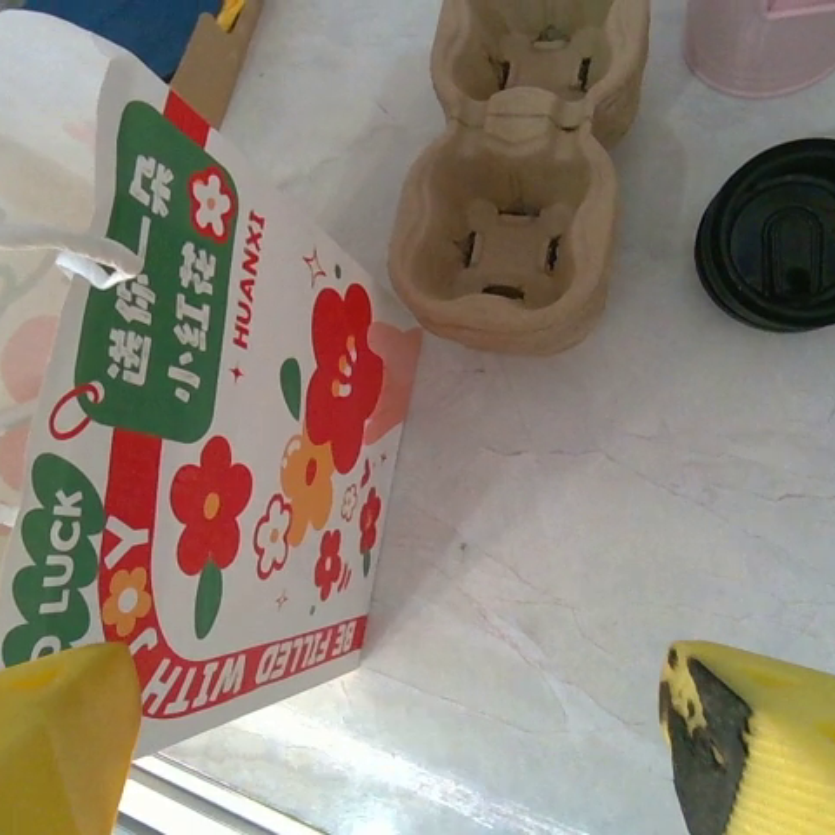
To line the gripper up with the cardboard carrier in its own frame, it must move 0.3 centimeters up.
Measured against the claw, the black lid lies right.
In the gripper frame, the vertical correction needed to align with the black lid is 0.5 centimeters up.
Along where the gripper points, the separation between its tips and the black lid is 28.0 centimeters.
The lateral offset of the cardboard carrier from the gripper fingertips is 6.3 centimeters to the right.
